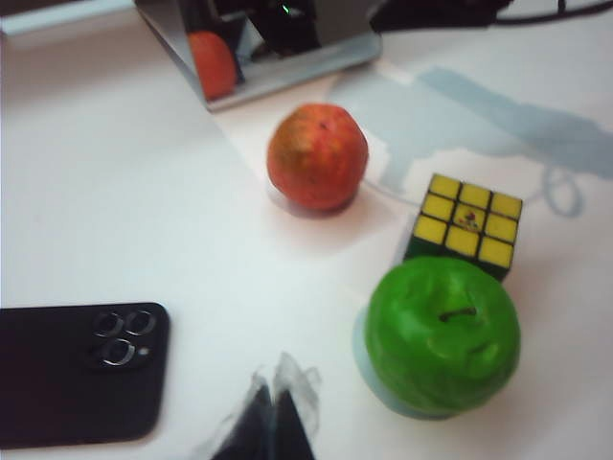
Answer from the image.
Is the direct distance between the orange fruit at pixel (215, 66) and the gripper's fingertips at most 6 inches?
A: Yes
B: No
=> B
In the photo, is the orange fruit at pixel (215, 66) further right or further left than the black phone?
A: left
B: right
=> B
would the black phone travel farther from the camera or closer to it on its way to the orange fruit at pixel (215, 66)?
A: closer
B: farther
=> B
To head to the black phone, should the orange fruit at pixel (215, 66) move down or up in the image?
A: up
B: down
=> B
